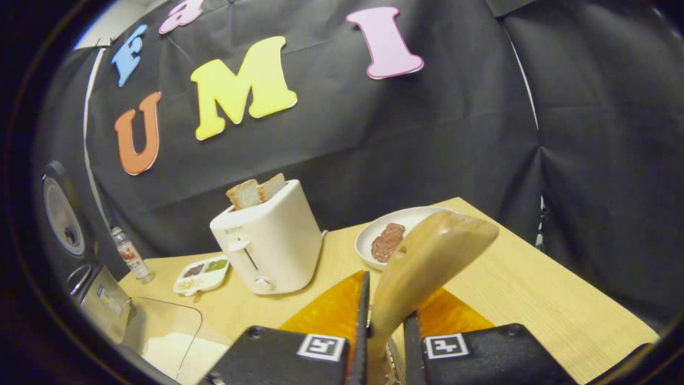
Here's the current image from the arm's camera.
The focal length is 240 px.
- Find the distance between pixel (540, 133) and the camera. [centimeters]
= 54.0
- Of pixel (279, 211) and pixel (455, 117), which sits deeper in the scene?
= pixel (455, 117)
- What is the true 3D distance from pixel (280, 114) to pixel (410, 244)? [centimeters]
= 63.0
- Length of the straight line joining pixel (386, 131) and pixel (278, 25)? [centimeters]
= 55.5
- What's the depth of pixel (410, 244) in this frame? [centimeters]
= 8.8
